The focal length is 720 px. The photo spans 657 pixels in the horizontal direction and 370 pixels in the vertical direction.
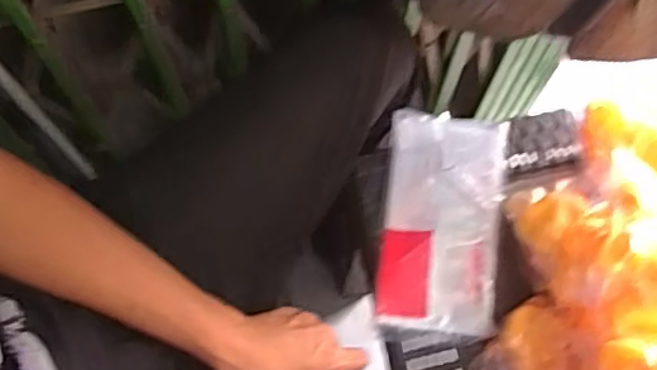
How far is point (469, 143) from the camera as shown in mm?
699

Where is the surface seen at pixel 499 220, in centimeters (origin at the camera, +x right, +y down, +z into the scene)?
(15.5, 3.2, 65.2)

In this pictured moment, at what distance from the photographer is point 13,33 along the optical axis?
2.335ft

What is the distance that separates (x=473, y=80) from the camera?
3.080 feet

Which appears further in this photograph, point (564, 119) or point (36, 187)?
point (564, 119)

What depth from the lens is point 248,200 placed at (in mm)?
630

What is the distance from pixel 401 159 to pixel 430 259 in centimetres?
10.6

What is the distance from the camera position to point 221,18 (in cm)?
75.8

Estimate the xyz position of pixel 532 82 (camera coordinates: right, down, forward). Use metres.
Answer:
(0.267, -0.134, 0.942)

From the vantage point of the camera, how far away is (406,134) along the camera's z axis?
70.8 centimetres

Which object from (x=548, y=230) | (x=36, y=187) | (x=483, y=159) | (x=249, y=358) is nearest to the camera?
(x=36, y=187)

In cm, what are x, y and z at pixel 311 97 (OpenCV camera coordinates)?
(-1.5, -7.6, 62.8)

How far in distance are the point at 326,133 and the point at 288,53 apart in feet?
0.31

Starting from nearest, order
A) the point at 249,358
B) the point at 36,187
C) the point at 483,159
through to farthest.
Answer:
1. the point at 36,187
2. the point at 249,358
3. the point at 483,159

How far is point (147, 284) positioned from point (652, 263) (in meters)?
0.37

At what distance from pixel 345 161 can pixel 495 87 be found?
38.5cm

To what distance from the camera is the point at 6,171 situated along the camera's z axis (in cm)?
43.0

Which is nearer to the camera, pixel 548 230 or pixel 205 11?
pixel 548 230

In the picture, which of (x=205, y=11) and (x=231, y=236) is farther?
(x=205, y=11)

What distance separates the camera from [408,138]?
2.321 ft

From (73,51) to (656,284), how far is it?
0.60m

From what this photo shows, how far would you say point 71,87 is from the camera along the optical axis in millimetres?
834

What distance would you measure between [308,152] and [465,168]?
0.16 metres
